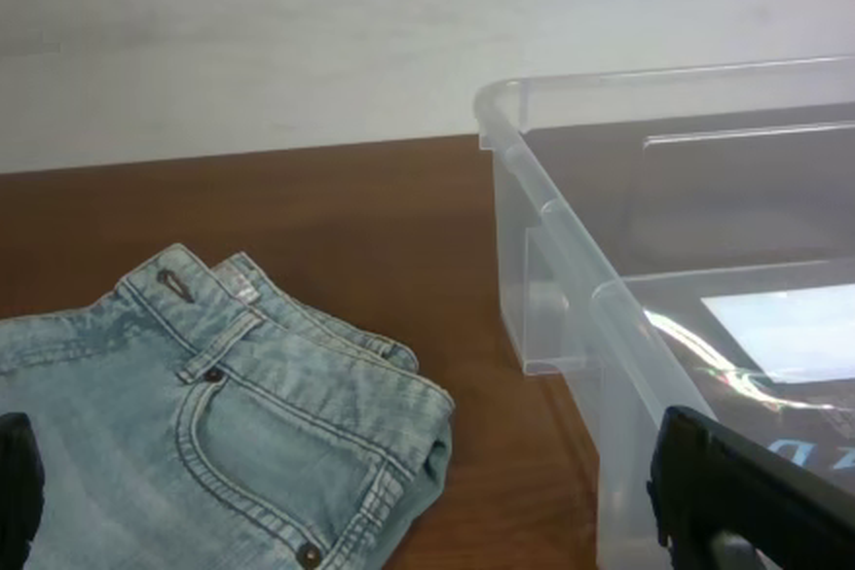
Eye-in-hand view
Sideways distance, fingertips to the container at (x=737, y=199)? Right 23.0 centimetres.
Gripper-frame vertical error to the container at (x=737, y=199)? Down 8.2 centimetres.
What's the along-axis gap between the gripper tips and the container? 27.5 centimetres.
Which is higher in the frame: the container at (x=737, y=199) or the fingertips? The container at (x=737, y=199).
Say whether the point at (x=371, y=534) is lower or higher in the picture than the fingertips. Lower.
